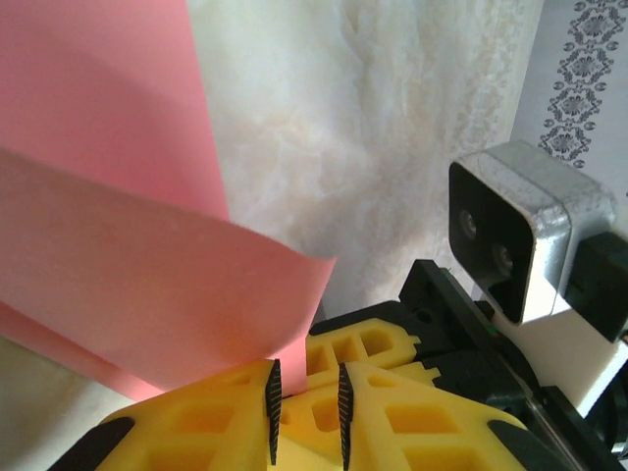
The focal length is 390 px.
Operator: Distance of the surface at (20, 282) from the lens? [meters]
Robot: About 0.067 meters
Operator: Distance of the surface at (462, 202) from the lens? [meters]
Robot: About 0.118 meters
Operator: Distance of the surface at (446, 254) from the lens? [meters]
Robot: About 0.376 meters
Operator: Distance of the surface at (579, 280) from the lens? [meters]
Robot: About 0.096 meters
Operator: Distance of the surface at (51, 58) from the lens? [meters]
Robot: About 0.064 meters
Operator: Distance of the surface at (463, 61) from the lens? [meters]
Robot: About 0.276 meters
